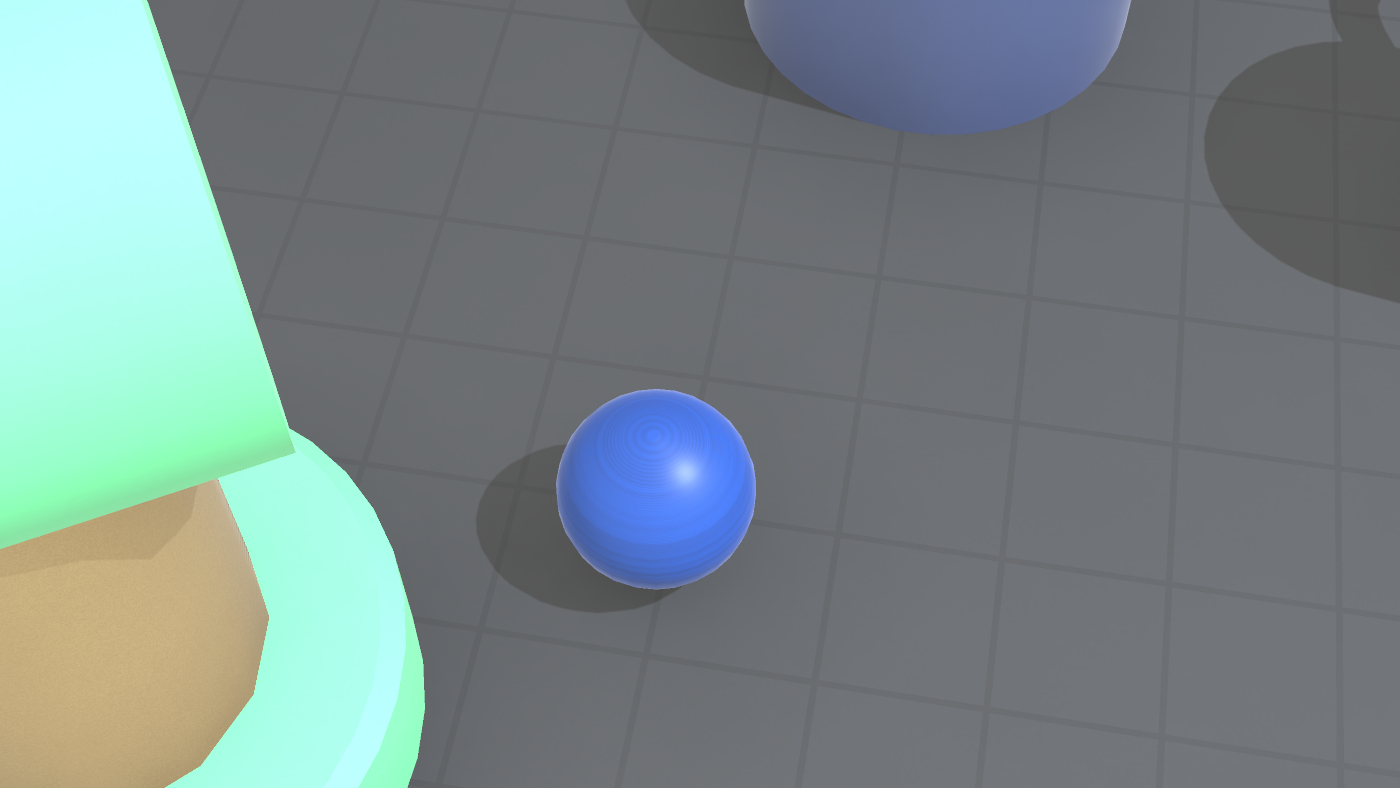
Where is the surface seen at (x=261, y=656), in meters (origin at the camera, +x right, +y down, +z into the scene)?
(-0.079, 0.047, 0.345)

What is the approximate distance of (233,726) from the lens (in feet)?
1.108

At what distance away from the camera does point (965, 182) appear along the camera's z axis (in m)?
0.451

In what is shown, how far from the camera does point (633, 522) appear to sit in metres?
0.363

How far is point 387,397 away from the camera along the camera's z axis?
16.47 inches

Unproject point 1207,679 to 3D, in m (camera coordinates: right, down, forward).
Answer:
(0.101, 0.057, 0.379)

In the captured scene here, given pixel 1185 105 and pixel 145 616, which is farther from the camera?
pixel 1185 105

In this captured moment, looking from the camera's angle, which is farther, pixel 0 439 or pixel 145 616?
pixel 145 616

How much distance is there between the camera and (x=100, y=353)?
22.2cm

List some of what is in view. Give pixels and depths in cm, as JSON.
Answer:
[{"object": "ball", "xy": [656, 489], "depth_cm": 36.2}]

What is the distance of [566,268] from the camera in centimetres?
43.8

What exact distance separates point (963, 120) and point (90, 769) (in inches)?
9.85

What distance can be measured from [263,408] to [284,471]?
5.23 inches

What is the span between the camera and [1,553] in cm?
26.0

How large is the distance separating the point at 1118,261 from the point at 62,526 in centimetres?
26.4

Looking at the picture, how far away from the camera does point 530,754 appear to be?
37.2 cm

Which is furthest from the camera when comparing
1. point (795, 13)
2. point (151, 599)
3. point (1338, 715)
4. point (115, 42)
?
point (795, 13)

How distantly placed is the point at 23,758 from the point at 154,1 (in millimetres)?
243
